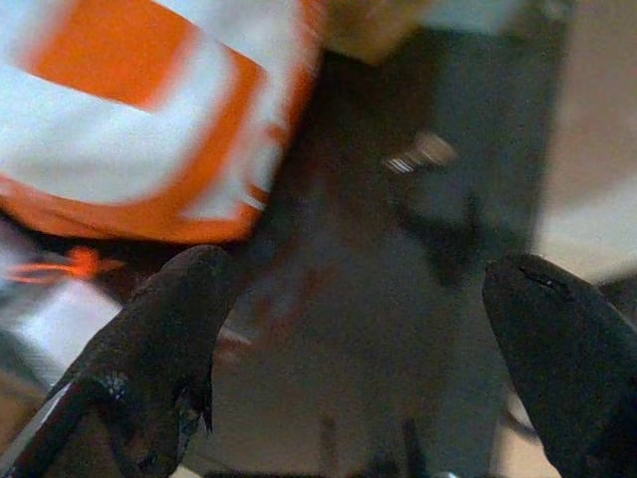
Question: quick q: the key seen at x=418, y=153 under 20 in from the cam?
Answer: yes

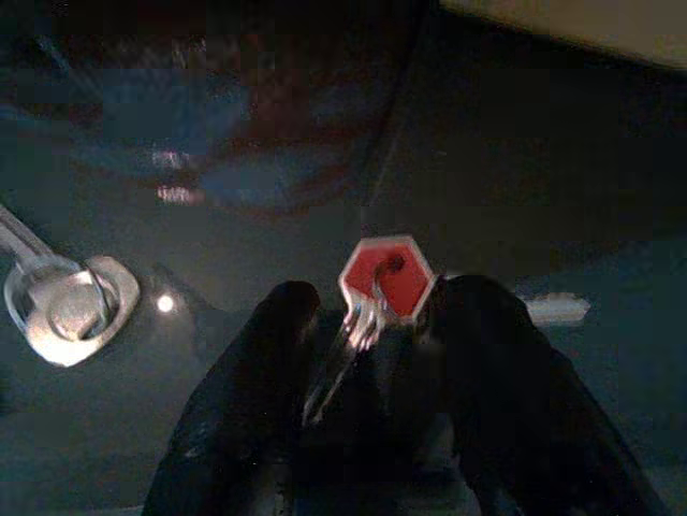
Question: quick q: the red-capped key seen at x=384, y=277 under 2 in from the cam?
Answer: no

